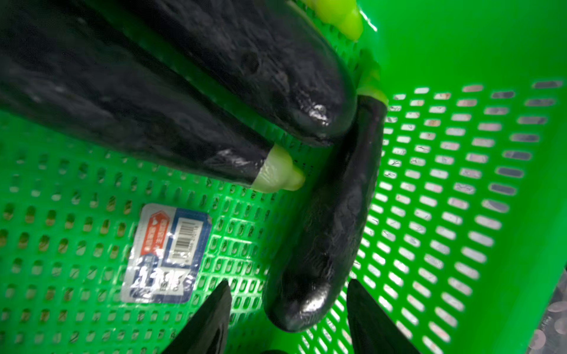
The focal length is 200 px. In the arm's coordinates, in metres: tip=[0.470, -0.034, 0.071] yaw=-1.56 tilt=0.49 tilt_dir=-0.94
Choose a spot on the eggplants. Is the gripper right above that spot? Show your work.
Eggplants: pixel (331, 221)
Spot straight below the gripper: (261, 245)
Error right in the image ≈ 0.028 m
Error up in the image ≈ 0.025 m
Image right, in the arm's axes = (cos(yaw), sin(yaw)) = (cos(-1.56), sin(-1.56)) = (0.011, -1.000)
Image up, in the arm's axes = (-sin(yaw), cos(yaw)) = (1.000, 0.011)
Move = error right * image right + error up * image up = 0.028 * (0.011, -1.000) + 0.025 * (1.000, 0.011) = (0.025, -0.028) m
New position = tip + move = (0.470, -0.034) + (0.025, -0.028) = (0.495, -0.062) m
Length of the move = sqrt(0.025^2 + (-0.028)^2) = 0.038 m
Lined up (within 0.02 m)? 0.038 >= 0.02, so no
